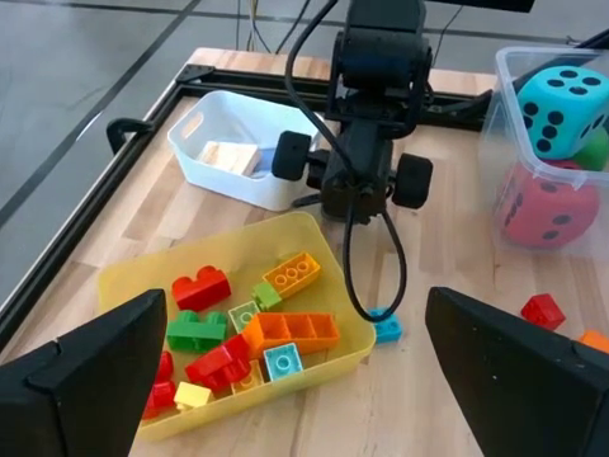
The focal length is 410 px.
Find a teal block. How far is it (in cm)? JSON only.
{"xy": [282, 361], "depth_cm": 40.2}
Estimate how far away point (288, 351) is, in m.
0.41
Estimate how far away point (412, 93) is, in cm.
35.2
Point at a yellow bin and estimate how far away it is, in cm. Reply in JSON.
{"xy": [246, 251], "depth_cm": 51.4}
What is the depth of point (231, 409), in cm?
39.4
